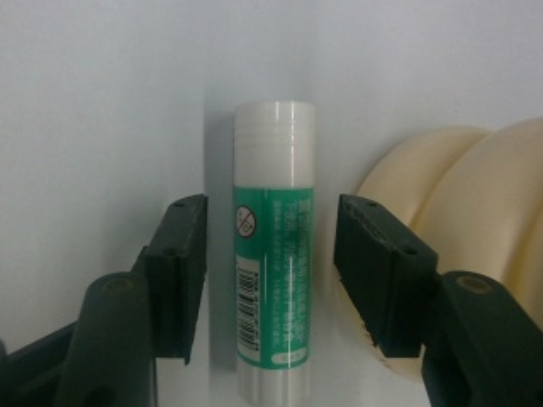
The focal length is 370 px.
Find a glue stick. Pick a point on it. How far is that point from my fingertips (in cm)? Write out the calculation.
Where the fingertips would meet: pixel (267, 224), depth ≈ 11.2 cm
Glue stick: pixel (272, 122), depth ≈ 10.6 cm
Ahead = object depth - fingertip depth = 10.6 - 11.2 = -0.6 cm
Right of the fingertips ≈ 0.1 cm
Down from the fingertips ≈ -3.0 cm
Distance = sqrt(ahead^2 + right^2 + down^2) = sqrt((-0.6)^2 + 0.1^2 + (-3.0)^2) = 3.1 cm
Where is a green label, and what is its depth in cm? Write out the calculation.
Location: (272, 211)
Edge pixels: (274, 190), (274, 368)
Size in pixels = 368 - 190 = 178 px
Real size ≈ 5.4 cm
Distance from the camera = focal length * real size / size in pixels = 370 * 5.4 / 178 = 11.2 cm
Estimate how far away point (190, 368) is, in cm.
13.0
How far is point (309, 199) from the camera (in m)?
0.112
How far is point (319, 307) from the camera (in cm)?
14.9
